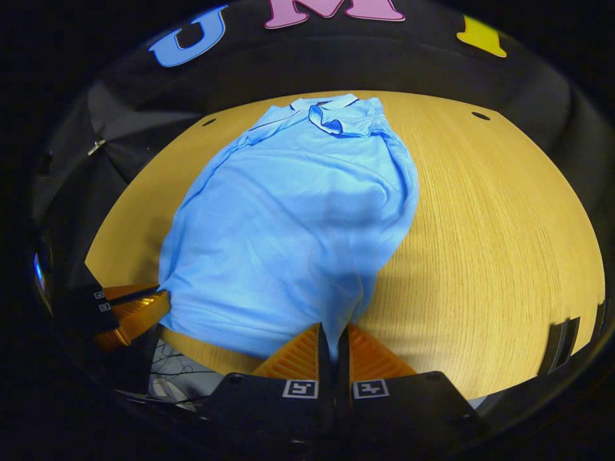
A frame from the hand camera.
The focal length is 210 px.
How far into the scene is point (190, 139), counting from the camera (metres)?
0.517 metres
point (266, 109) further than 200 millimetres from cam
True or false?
true
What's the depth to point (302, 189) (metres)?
0.235 metres
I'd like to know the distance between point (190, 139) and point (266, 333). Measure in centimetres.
65.7 centimetres
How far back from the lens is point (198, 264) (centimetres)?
19.2 centimetres
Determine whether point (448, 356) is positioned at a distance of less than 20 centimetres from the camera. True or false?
true
